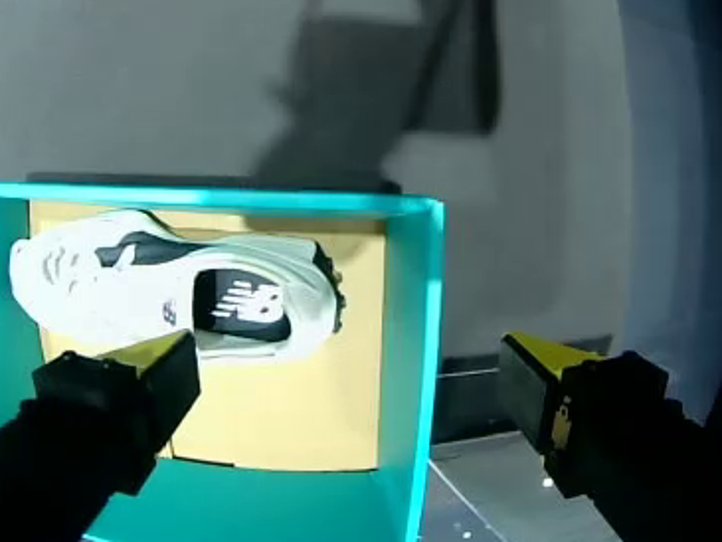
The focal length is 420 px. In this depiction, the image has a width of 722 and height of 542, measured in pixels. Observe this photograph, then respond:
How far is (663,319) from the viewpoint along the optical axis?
1.311 m

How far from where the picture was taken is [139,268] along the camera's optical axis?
0.854 ft

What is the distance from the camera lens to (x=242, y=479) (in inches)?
14.75

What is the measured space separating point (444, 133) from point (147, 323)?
29.2cm

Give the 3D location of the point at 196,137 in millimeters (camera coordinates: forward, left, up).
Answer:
(336, 146, 113)

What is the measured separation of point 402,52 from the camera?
340 millimetres

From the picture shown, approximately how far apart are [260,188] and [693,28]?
1878mm

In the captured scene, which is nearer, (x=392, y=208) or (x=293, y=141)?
(x=392, y=208)

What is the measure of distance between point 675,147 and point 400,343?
150.7cm

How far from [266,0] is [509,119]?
258 millimetres

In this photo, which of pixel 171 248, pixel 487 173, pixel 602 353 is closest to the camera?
pixel 171 248

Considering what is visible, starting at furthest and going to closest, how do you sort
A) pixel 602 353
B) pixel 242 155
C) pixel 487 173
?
1. pixel 602 353
2. pixel 487 173
3. pixel 242 155

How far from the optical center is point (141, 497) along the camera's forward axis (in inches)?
12.55

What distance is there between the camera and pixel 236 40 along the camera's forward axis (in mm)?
322

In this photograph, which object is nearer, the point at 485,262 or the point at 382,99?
the point at 382,99

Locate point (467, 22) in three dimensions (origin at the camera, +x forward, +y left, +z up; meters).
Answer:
(0.340, -0.104, 0.233)

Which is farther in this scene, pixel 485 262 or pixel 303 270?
pixel 485 262

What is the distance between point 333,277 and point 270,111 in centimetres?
15.6

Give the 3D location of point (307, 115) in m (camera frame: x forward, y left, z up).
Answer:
(0.343, 0.047, 0.133)

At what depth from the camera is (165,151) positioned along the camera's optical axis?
1.099 feet

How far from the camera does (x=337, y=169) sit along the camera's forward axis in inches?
13.98

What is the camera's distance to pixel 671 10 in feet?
3.555

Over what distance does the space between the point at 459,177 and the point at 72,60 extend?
40.2 cm
